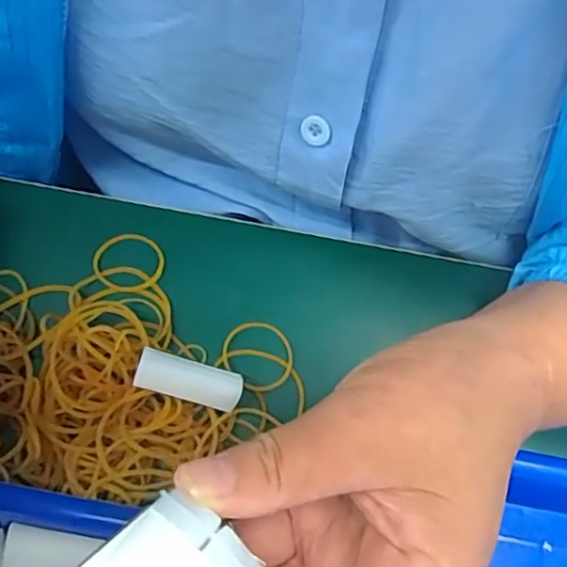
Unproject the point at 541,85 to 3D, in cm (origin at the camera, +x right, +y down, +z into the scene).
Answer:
(8.8, -6.7, 20.8)

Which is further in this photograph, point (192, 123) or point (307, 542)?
point (192, 123)

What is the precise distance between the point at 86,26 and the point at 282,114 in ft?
0.274

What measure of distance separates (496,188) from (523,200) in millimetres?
15

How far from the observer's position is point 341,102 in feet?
0.776

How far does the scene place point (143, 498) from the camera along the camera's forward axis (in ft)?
0.821

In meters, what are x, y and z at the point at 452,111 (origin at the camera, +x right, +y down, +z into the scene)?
(0.059, -0.060, 0.214)

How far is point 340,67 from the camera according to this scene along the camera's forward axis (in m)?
0.228

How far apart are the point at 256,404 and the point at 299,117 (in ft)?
0.422

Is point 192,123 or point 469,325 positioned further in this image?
point 192,123

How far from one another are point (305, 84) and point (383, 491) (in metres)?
0.152

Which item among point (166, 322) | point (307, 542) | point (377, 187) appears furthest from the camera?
point (166, 322)

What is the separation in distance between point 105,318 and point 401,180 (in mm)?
146

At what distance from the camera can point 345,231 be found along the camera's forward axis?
321mm

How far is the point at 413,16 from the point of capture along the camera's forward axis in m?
0.206

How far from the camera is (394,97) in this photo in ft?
0.728

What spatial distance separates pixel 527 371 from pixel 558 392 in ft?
0.054

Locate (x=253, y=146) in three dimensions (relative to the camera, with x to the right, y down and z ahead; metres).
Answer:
(-0.012, -0.059, 0.263)

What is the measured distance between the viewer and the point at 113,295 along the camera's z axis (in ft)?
0.973

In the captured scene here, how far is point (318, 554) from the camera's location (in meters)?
0.193

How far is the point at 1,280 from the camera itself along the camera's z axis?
30.0 cm

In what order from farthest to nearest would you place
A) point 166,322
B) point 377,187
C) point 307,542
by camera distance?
point 166,322 > point 377,187 > point 307,542
